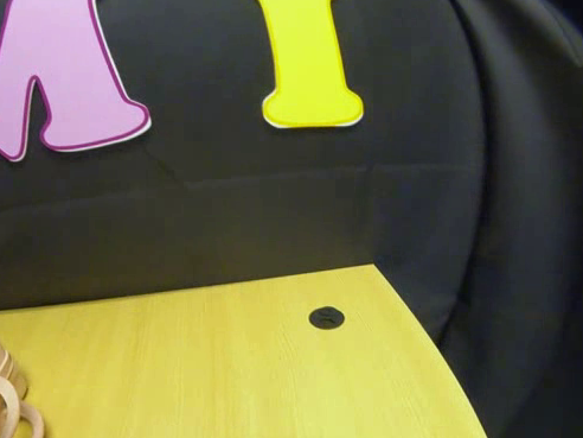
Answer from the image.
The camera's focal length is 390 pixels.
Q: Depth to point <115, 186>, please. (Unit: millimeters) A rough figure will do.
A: 511 millimeters
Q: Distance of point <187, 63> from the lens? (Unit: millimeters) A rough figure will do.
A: 479 millimeters
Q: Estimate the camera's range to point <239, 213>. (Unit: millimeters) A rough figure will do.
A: 607 millimeters
